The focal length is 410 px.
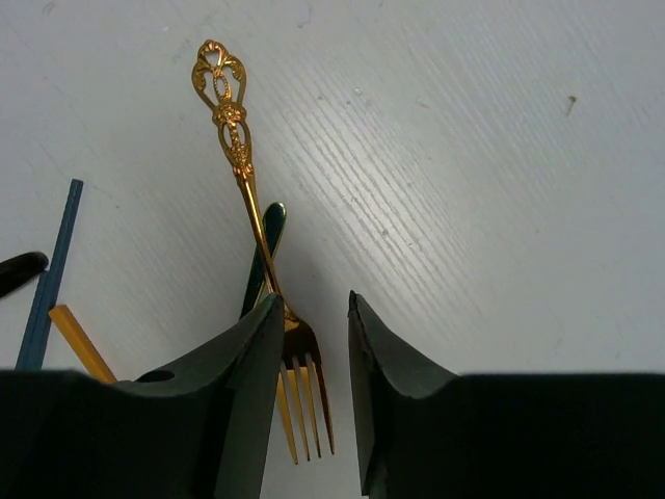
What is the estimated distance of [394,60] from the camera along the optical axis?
0.655 ft

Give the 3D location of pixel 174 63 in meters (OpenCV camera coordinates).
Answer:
(-0.077, -0.093, 0.196)

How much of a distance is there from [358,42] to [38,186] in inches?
6.80

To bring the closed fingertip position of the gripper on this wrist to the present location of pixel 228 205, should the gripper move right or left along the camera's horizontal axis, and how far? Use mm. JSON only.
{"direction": "left", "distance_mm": 46}

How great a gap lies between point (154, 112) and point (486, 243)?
0.587 feet

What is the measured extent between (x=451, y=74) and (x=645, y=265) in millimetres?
144

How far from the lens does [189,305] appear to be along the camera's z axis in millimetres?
206

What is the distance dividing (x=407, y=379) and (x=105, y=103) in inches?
7.87

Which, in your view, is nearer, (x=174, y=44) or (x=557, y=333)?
(x=174, y=44)

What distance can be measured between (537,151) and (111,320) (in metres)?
0.234

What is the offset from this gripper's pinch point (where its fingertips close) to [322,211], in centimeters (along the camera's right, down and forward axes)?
(0.1, -3.9, 5.5)

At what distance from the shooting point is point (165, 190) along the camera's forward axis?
0.659 ft

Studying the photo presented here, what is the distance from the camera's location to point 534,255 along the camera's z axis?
211 millimetres

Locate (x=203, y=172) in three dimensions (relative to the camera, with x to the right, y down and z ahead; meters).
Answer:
(-0.064, -0.041, 0.201)

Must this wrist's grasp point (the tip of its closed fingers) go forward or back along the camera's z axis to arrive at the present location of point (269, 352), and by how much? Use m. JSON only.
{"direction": "back", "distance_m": 0.031}

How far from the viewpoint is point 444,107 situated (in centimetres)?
20.3

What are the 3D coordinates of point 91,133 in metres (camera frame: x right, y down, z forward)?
(-0.118, -0.060, 0.197)

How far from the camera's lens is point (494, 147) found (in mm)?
205

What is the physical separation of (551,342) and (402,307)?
0.273ft

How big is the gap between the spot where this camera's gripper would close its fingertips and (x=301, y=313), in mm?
62

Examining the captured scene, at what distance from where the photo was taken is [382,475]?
0.071m

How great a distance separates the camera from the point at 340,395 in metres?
0.214

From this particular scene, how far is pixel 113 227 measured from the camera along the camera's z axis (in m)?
0.201
